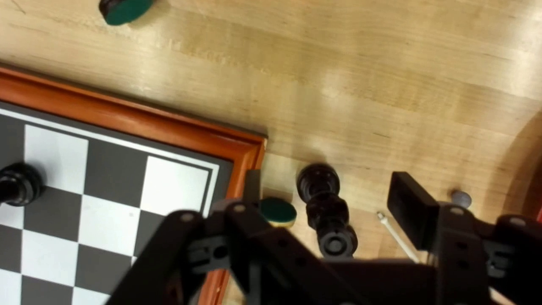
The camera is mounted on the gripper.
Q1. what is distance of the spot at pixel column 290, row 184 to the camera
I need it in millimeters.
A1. 225 mm

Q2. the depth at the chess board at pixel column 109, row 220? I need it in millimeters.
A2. 215 mm

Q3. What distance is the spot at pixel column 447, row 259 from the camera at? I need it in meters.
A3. 0.087 m

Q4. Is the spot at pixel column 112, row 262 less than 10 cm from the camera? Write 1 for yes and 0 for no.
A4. 0

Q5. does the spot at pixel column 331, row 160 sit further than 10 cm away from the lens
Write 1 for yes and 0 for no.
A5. 1

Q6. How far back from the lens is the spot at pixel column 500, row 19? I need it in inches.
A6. 7.6 in

